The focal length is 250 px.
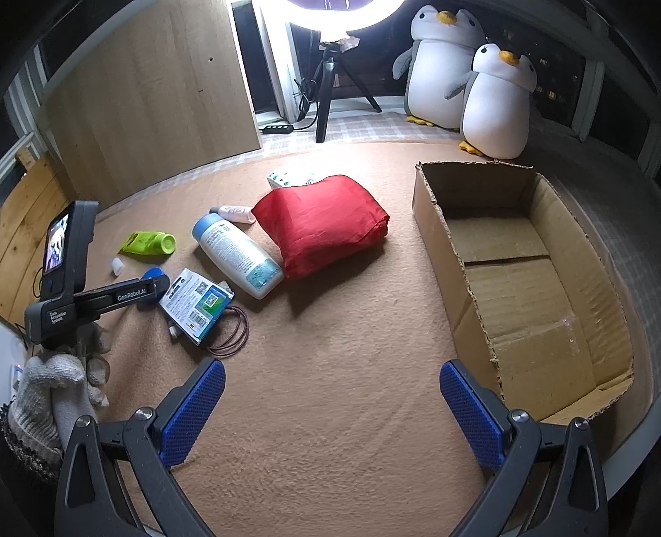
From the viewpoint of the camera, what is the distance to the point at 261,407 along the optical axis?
18.6cm

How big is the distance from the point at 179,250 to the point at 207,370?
10.39 inches

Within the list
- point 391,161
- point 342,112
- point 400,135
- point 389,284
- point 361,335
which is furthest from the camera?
point 342,112

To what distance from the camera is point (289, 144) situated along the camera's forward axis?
405 mm

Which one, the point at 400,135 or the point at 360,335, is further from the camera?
the point at 400,135

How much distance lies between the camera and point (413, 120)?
1.342 feet

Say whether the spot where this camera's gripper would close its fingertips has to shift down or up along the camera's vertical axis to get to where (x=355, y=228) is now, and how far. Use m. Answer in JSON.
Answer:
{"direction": "up", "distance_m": 0.089}

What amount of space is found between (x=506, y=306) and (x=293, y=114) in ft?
1.69

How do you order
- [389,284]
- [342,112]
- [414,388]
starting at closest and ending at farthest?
[414,388], [389,284], [342,112]

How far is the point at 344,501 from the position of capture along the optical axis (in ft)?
0.46

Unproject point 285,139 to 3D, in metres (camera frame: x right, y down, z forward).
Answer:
(-0.088, -0.281, 0.422)

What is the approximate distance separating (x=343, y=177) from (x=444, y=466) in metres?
0.29

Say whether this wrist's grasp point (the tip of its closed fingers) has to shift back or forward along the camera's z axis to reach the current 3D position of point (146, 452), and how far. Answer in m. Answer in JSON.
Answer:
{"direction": "back", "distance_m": 0.083}

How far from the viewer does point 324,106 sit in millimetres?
358

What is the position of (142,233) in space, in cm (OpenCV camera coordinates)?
(-29.9, -8.5, 31.6)

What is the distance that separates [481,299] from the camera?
8.04 inches

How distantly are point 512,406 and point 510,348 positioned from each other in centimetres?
5.1

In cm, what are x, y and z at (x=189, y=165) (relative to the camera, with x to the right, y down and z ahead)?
(-28.7, -24.6, 41.6)

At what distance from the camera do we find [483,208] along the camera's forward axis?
25.7 cm

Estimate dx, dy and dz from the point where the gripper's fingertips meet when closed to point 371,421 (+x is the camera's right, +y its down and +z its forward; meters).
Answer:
(0.029, 0.065, 0.042)

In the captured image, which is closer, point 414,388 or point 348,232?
point 414,388

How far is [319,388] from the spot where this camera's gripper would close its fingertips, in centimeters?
7.5

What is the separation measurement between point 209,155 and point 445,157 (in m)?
0.43

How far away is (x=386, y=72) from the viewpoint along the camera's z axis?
40.0 cm

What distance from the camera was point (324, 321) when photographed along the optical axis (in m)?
0.22

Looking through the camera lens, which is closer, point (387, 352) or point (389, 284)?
point (387, 352)

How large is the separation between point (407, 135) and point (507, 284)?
321mm
